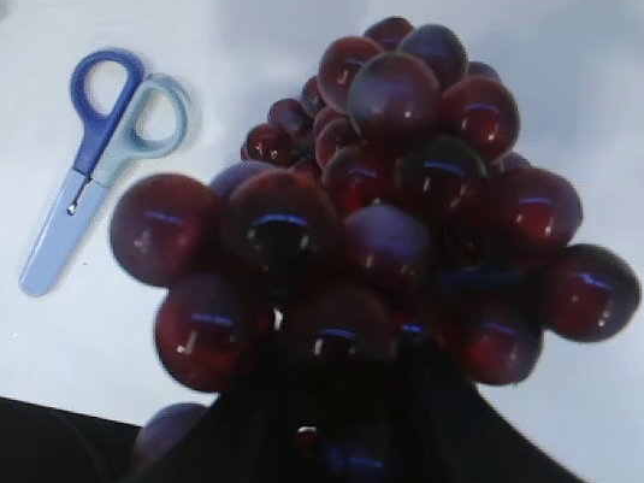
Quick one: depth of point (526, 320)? Around 3.9 inches.
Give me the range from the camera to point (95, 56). Around 8.5 inches.
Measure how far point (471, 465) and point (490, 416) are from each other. Around 0.5 inches.
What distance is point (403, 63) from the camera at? Around 4.3 inches.
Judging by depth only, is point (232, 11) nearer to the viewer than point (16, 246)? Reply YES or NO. YES.
